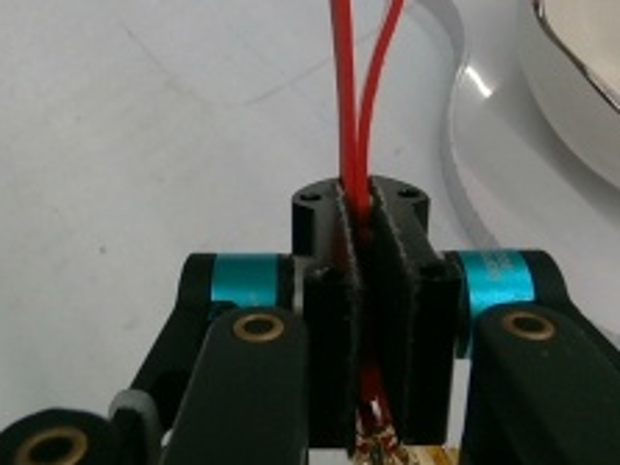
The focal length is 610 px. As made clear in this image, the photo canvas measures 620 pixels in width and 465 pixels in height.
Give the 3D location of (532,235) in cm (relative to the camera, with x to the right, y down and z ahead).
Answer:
(7.5, 0.1, 20.7)

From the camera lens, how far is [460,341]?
0.084m

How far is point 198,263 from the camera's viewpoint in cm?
9.1

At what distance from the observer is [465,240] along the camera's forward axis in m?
0.220

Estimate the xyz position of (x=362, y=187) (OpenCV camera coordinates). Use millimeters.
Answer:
(10, -8, 111)

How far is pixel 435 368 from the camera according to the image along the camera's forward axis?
0.082 metres

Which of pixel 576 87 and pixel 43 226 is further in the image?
pixel 43 226

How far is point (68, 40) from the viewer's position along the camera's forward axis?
0.876 feet

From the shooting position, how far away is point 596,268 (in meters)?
0.202

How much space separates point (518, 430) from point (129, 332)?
165 mm

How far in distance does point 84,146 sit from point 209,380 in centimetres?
20.1

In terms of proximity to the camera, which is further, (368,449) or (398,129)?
(398,129)

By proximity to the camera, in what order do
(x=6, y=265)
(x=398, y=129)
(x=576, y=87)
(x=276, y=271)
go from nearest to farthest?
(x=276, y=271) < (x=576, y=87) < (x=6, y=265) < (x=398, y=129)

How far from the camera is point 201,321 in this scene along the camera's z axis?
84 millimetres

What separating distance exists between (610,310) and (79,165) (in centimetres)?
19.8

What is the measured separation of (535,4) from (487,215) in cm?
7.0

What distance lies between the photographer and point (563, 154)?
22.2cm

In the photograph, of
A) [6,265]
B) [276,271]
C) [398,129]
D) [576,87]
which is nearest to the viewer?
[276,271]

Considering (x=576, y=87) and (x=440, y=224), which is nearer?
(x=576, y=87)

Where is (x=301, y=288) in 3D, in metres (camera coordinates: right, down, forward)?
(-0.001, 0.008, 0.089)

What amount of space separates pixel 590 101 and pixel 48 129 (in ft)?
0.658

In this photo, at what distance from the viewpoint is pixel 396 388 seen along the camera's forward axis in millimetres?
86
